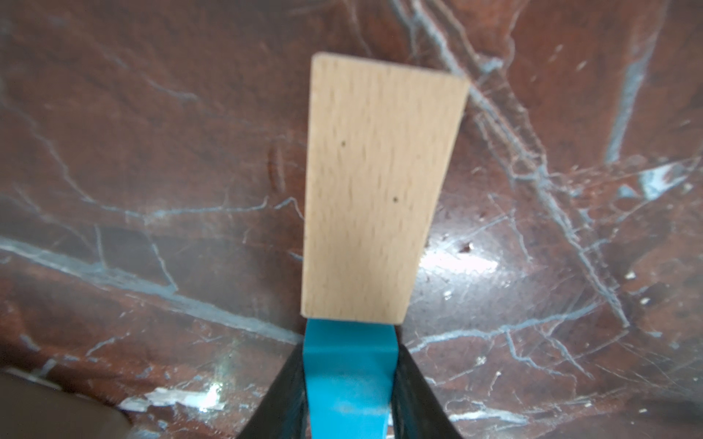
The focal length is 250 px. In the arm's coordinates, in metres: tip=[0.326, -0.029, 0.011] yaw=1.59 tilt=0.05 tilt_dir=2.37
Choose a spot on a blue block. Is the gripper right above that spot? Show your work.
Blue block: pixel (348, 338)
Where the gripper would land: (350, 357)
Error right in the picture ≈ -0.001 m
Error up in the picture ≈ 0.020 m
Picture right, in the arm's axes = (cos(yaw), sin(yaw)) = (cos(1.59), sin(1.59)) = (-0.019, 1.000)
Picture up, in the arm's axes = (-sin(yaw), cos(yaw)) = (-1.000, -0.019)
Move = error right × picture right + error up × picture up = -0.001 × (-0.019, 1.000) + 0.020 × (-1.000, -0.019) = (-0.020, -0.001) m
Goal = tip + move = (0.326, -0.029) + (-0.020, -0.001) = (0.306, -0.030) m
Distance to move = √((-0.020)² + (-0.001)²) = 0.02002 m
Lined up (within 0.02 m)? 0.02002 ≥ 0.02, so no
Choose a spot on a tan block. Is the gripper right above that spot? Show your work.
Tan block: pixel (376, 190)
Where the gripper would land: (350, 357)
Error right in the picture ≈ 0.006 m
Error up in the picture ≈ 0.069 m
Picture right, in the arm's axes = (cos(yaw), sin(yaw)) = (cos(1.59), sin(1.59)) = (-0.019, 1.000)
Picture up, in the arm's axes = (-sin(yaw), cos(yaw)) = (-1.000, -0.019)
Move = error right × picture right + error up × picture up = 0.006 × (-0.019, 1.000) + 0.069 × (-1.000, -0.019) = (-0.069, 0.005) m
Goal = tip + move = (0.326, -0.029) + (-0.069, 0.005) = (0.257, -0.024) m
Distance to move = √((-0.069)² + 0.005²) = 0.069 m
Lined up (within 0.02 m)? 0.069 ≥ 0.02, so no
